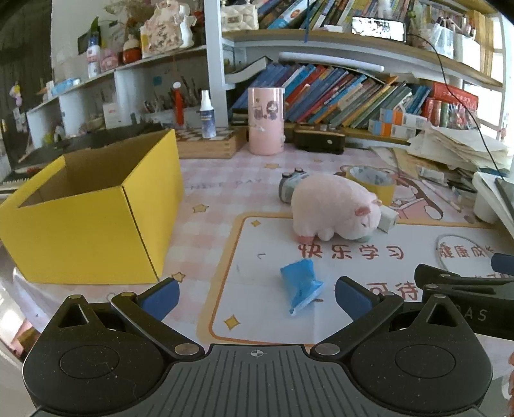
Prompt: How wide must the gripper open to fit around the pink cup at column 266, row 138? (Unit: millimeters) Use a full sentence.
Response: Side to side, the width of the pink cup at column 266, row 138 is about 82 mm.

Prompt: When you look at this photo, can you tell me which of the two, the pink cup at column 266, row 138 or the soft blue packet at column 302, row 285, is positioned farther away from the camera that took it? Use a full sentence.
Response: From the camera's viewpoint, the farther of the pink cup at column 266, row 138 and the soft blue packet at column 302, row 285 is the pink cup.

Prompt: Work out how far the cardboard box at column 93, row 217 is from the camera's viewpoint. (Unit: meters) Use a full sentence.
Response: The cardboard box at column 93, row 217 is at a depth of 0.182 m.

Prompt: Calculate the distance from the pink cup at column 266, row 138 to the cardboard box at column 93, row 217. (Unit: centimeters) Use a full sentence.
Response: The pink cup at column 266, row 138 and the cardboard box at column 93, row 217 are 42.9 cm apart.

